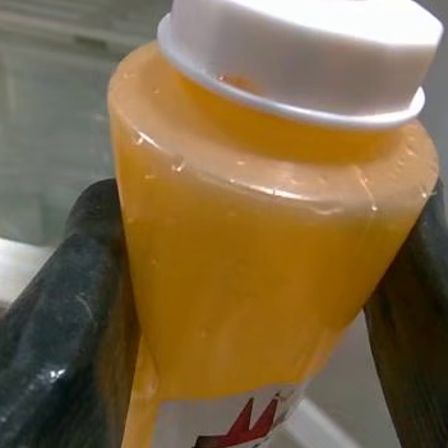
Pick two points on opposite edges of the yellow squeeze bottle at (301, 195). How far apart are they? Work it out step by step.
Physical size ≈ 3.8 cm
Opposite edges: (121, 195), (426, 195)
Size in pixels = 426 − 121 = 305 px
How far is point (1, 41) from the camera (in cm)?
42.6
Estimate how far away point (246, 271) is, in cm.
6.4
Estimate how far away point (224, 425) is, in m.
0.092
